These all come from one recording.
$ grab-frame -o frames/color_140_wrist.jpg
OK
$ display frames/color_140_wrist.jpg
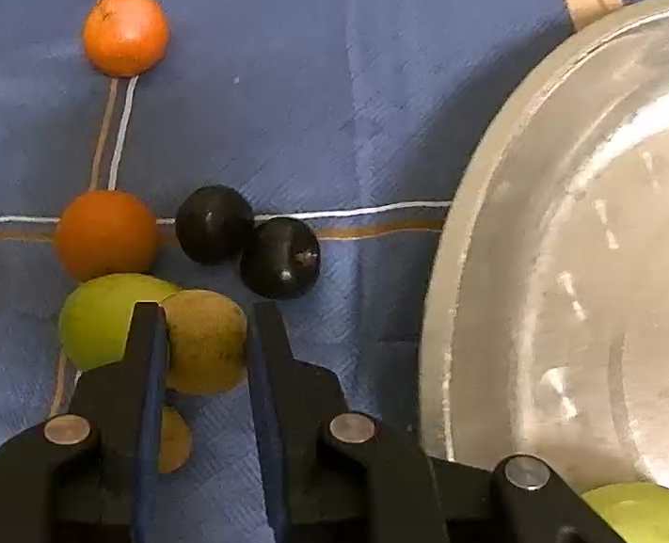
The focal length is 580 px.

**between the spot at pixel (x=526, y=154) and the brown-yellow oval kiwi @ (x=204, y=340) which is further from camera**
The spot at pixel (x=526, y=154)

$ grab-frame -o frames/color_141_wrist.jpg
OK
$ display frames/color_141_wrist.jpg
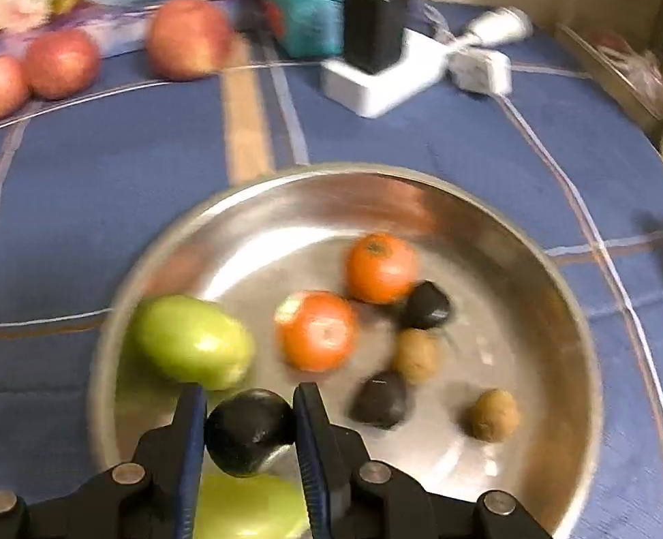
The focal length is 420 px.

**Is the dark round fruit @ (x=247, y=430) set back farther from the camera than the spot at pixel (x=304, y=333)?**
No

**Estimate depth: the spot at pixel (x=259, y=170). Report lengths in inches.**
Roughly 10.0 inches

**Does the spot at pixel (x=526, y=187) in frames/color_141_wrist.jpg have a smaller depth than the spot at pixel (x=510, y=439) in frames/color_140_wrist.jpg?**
No

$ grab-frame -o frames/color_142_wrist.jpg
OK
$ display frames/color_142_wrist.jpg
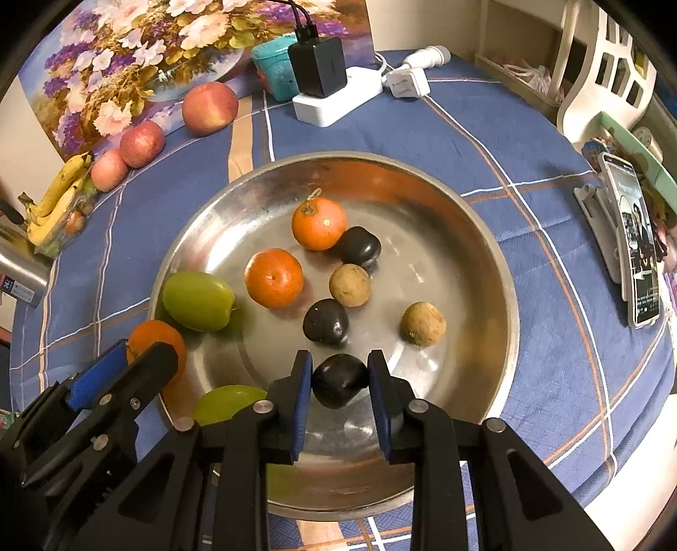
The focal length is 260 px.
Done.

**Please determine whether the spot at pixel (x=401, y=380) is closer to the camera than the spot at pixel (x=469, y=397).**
Yes

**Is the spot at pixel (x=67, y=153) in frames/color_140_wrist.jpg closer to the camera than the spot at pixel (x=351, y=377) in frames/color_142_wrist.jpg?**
No

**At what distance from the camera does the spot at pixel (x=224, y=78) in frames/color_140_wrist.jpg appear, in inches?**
Roughly 8.8 inches

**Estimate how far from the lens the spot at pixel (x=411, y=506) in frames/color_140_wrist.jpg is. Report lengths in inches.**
Roughly 2.8 inches

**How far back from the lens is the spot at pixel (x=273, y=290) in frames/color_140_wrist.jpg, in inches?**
Roughly 7.1 inches

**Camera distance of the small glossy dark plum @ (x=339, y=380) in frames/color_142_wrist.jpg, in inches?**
Roughly 4.1 inches

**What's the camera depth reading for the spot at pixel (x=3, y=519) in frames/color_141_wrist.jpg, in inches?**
Roughly 1.9 inches

